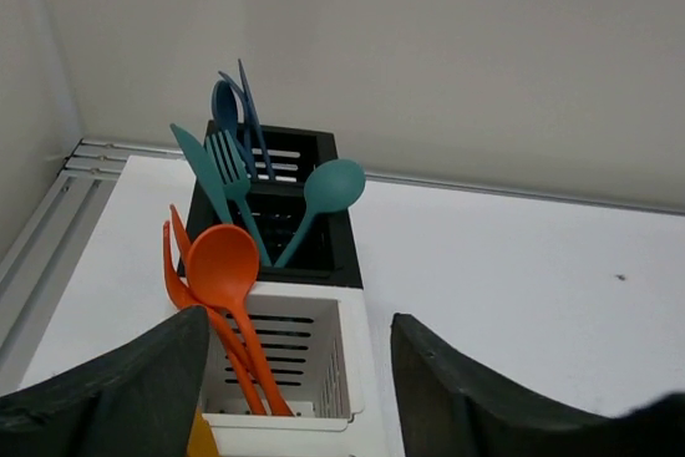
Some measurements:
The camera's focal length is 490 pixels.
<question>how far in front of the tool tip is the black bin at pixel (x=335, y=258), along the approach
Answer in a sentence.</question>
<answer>Along where the gripper points, the separation between its tips and the black bin at pixel (x=335, y=258) is 11.3 cm.</answer>
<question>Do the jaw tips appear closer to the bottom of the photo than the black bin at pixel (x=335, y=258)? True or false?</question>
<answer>True.</answer>
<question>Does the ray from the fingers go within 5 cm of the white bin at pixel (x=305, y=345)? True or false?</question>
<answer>false</answer>
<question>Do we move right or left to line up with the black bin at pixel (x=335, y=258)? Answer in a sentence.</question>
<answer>To center on the black bin at pixel (x=335, y=258), the arm must translate right.</answer>
